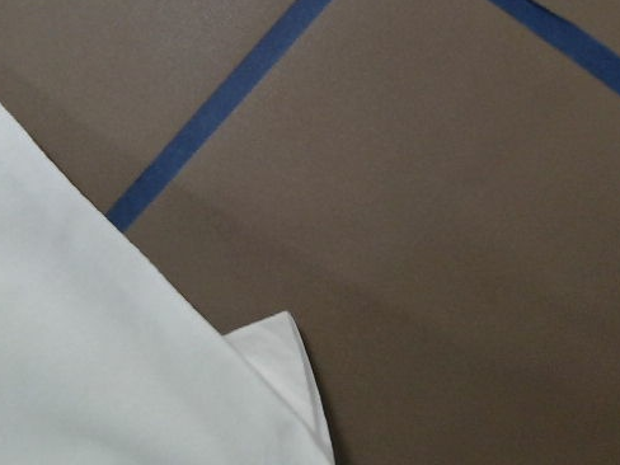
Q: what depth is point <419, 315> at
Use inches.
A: 7.6
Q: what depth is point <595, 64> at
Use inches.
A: 7.7
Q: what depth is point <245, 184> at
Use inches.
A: 8.0
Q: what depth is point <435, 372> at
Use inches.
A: 7.5
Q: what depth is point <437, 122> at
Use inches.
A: 7.8
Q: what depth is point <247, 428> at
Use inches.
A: 7.2
